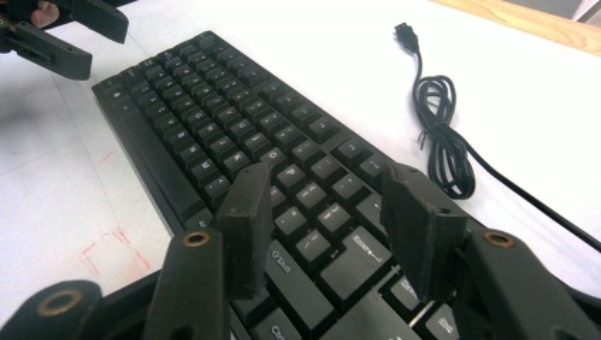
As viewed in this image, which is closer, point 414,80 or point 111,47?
point 414,80

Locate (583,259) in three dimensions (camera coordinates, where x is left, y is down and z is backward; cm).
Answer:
(-15.1, 4.8, -16.3)

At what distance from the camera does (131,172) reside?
0.748ft

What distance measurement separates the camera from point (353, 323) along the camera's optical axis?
0.136m

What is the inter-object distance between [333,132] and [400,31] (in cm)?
17.1

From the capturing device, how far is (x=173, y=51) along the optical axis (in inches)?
11.64

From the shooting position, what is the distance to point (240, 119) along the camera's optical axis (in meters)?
0.223

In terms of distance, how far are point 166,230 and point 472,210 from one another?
190mm

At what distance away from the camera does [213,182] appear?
0.189 m

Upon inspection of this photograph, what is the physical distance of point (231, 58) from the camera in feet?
0.897

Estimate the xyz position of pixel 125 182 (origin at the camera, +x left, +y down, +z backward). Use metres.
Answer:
(0.127, 0.009, -0.222)

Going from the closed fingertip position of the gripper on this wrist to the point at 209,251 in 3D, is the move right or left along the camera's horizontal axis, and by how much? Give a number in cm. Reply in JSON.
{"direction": "left", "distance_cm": 2.8}

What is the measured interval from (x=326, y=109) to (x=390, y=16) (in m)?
0.172

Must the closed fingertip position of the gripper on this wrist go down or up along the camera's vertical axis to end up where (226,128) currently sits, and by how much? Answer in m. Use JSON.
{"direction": "up", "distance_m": 0.036}

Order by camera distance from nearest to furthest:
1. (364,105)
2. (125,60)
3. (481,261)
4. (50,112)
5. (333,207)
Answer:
(481,261), (333,207), (364,105), (50,112), (125,60)

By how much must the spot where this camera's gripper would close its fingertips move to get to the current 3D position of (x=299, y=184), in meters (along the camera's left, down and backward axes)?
(0.009, 0.003, -0.070)

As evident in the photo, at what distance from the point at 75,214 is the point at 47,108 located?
14.5 centimetres

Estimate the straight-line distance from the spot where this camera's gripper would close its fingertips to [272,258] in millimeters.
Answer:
61

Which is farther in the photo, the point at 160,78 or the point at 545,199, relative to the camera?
the point at 160,78

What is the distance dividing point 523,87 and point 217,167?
25.6cm

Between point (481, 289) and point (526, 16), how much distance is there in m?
0.384

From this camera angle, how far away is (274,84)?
0.243 metres

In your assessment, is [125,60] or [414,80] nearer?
[414,80]

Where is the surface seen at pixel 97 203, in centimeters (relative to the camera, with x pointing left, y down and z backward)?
(14.1, 2.3, -21.2)

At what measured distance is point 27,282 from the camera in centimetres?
17.9

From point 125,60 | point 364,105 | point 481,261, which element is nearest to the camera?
point 481,261

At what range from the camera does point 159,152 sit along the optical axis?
0.213 m
